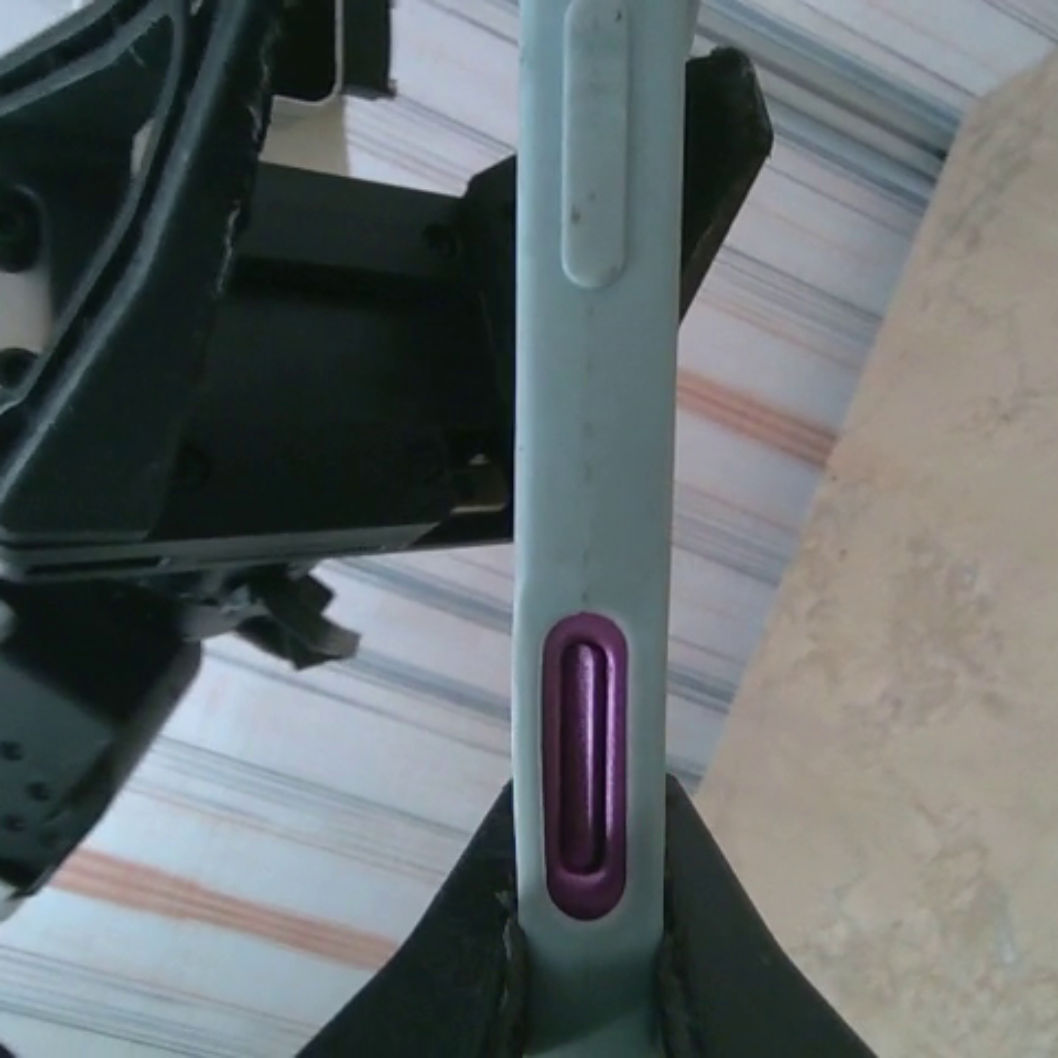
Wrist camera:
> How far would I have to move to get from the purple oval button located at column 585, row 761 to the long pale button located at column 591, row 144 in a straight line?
Approximately 4.5 centimetres.
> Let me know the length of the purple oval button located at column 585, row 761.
Roughly 2.4 centimetres.
